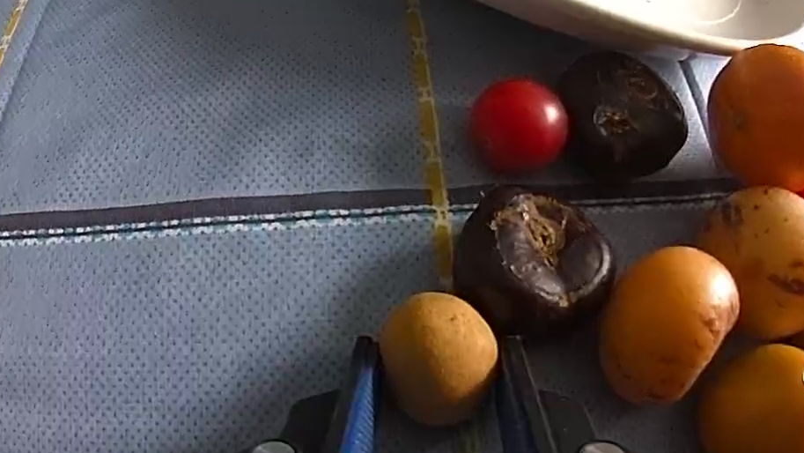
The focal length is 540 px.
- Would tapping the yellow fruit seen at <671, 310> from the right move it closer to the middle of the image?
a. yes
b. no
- a.
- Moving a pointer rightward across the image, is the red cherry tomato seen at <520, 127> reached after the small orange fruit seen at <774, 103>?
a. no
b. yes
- a.
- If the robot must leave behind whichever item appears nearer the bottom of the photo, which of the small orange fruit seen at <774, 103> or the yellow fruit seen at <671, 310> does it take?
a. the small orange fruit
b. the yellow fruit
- a.
